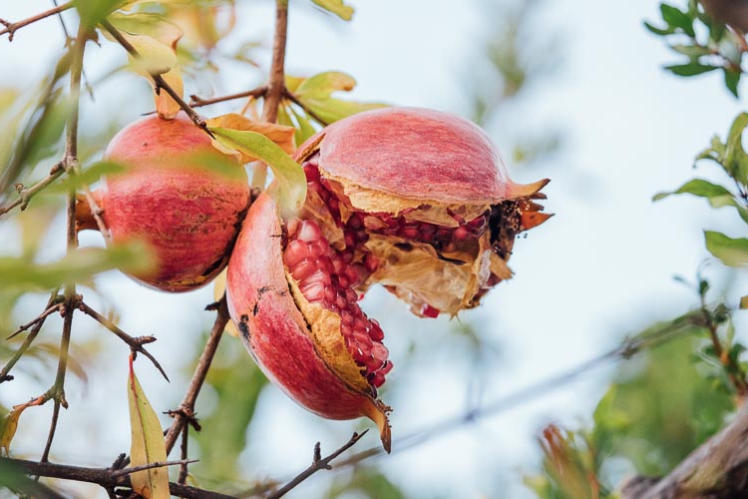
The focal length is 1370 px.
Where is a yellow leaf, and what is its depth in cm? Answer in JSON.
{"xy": [260, 128], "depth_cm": 70.8}
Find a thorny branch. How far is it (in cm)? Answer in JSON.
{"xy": [69, 237], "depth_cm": 58.4}
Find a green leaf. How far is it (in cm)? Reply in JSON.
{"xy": [49, 271], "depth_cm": 37.3}
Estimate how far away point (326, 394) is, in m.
0.636
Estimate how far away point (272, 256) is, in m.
0.641
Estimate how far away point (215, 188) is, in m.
0.681
